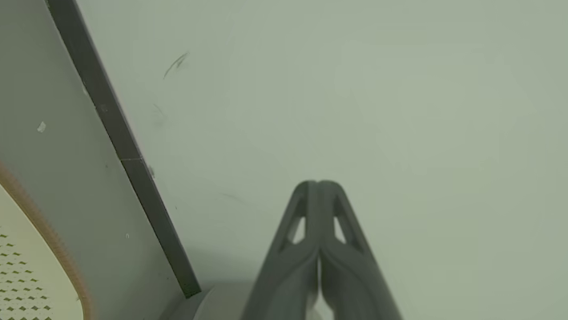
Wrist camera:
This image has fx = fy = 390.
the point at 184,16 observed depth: 56 centimetres
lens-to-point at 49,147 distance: 58 centimetres
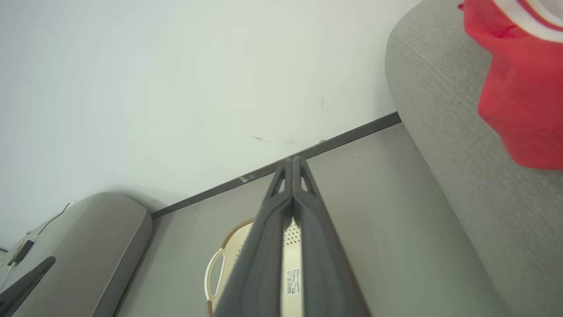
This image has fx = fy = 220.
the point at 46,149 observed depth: 86 centimetres
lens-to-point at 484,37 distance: 14 centimetres
